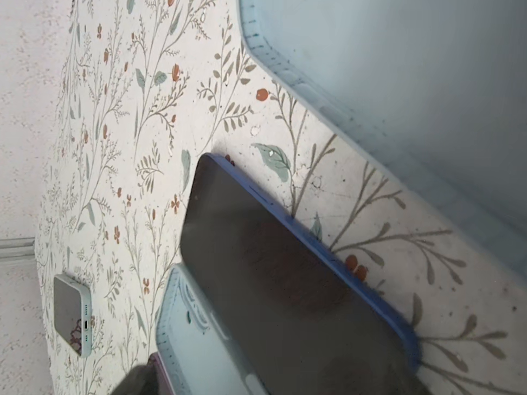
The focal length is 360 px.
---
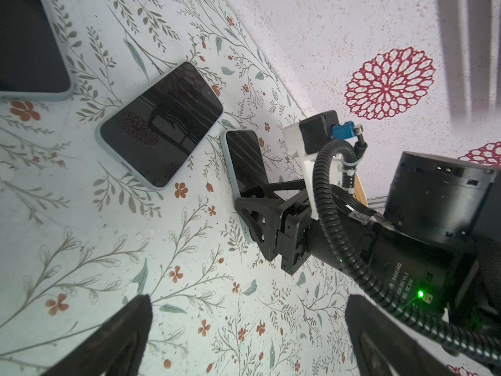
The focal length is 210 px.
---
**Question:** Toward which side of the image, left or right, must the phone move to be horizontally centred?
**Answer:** right

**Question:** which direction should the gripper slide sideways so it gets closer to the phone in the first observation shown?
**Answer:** left

